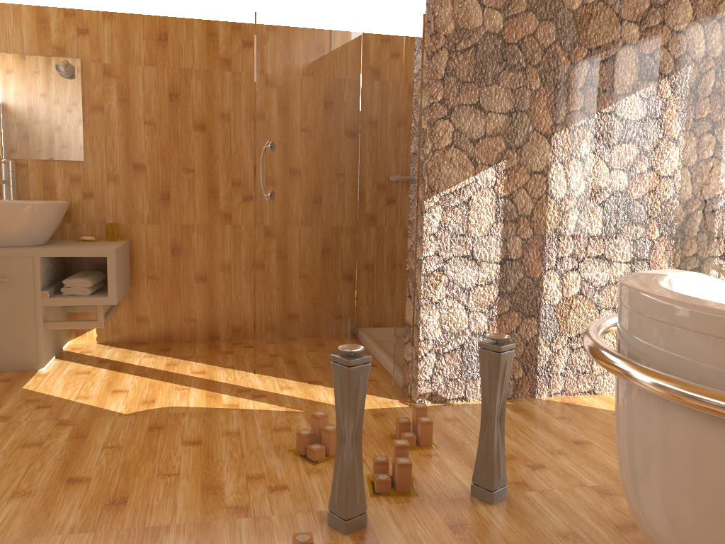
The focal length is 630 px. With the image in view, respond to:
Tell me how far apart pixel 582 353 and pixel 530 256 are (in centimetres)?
50

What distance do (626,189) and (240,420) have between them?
1837 mm

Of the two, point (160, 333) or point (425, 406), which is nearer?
point (425, 406)

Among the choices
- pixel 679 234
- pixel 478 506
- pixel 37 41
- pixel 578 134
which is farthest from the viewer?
pixel 37 41

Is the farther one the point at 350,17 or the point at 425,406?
the point at 350,17

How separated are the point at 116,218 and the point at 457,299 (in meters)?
1.95

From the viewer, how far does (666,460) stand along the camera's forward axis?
1.17 metres

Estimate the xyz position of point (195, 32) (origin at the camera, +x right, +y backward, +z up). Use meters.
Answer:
(-0.89, -3.35, 1.27)

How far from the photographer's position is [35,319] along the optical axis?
2891 millimetres

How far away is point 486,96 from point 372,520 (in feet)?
5.32

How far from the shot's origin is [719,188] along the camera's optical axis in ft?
9.01

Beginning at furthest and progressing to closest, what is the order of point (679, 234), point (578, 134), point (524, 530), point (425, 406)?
point (679, 234)
point (578, 134)
point (425, 406)
point (524, 530)

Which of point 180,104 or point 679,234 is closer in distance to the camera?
point 679,234

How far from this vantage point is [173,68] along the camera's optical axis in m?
3.34

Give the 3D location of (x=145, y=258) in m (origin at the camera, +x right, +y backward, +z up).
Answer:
(-1.19, -3.44, 0.08)

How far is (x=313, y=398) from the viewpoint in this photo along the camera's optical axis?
2634 millimetres

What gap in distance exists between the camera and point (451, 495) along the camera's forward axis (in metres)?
1.82

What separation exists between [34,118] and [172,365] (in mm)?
1461

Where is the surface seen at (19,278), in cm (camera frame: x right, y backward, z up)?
(-156, -285, -3)

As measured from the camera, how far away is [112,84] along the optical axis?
3285 mm

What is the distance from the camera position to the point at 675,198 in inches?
106

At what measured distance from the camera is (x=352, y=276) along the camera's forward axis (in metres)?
3.65

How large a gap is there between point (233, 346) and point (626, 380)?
262 centimetres
